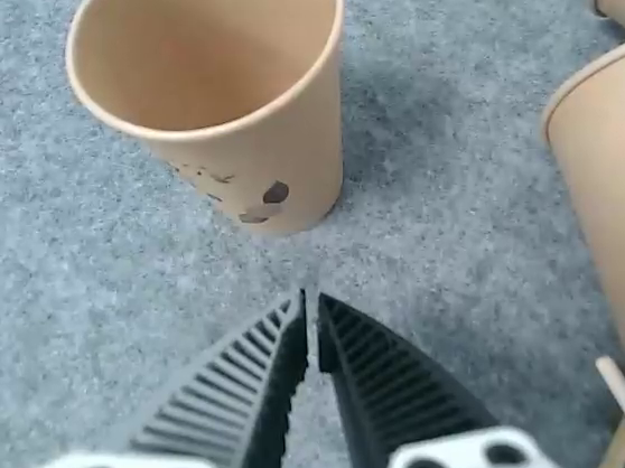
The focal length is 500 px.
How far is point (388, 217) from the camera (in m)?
0.172
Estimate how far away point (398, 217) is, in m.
0.171
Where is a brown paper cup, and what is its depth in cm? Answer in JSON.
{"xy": [203, 49], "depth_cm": 15.5}
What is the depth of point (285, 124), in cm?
11.5
